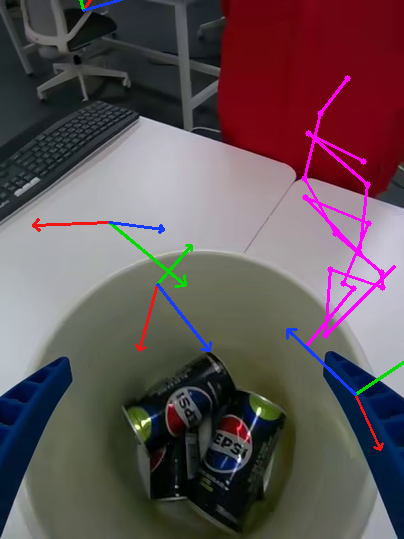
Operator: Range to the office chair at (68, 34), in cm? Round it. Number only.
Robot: 210
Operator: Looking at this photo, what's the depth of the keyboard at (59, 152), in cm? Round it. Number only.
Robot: 68
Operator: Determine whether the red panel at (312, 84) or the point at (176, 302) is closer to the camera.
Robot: point at (176, 302)
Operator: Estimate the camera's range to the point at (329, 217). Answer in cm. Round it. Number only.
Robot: 57
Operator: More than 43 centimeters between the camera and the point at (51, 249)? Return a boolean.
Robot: true
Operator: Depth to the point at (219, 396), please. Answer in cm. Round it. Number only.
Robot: 30
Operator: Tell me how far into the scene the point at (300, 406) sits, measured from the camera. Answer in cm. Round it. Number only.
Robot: 28
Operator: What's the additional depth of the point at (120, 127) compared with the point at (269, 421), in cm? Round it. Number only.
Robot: 46
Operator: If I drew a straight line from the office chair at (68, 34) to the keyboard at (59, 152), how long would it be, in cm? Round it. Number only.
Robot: 198
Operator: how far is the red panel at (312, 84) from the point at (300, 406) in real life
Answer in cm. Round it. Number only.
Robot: 52
